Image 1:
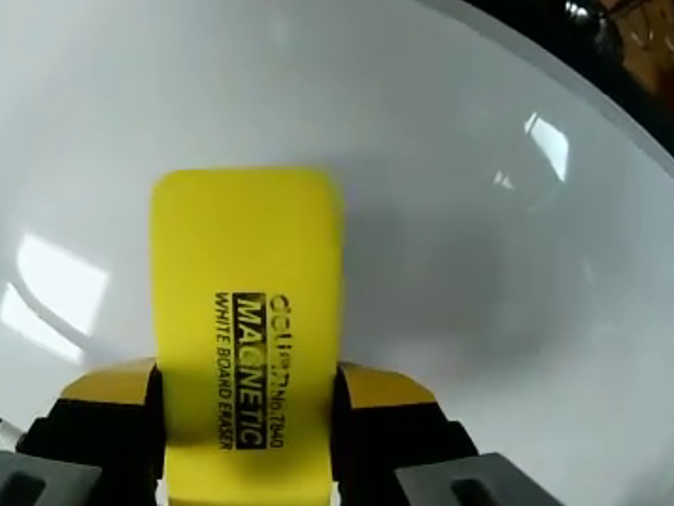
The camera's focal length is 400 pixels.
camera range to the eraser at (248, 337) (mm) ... 91
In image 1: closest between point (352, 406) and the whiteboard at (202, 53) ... point (352, 406)
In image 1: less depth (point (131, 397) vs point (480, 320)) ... point (131, 397)
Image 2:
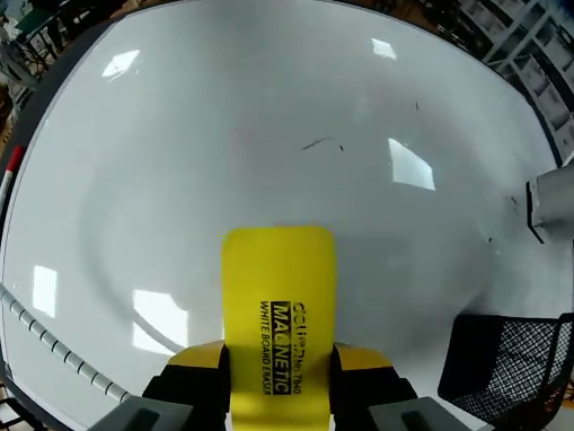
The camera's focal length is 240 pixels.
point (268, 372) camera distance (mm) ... 81
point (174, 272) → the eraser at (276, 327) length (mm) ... 84
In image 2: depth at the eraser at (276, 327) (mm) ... 85
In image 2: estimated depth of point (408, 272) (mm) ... 147
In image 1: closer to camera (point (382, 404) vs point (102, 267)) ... point (382, 404)
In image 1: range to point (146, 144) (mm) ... 147
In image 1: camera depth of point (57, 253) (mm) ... 140
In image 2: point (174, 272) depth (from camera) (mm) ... 135
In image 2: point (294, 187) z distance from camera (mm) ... 157
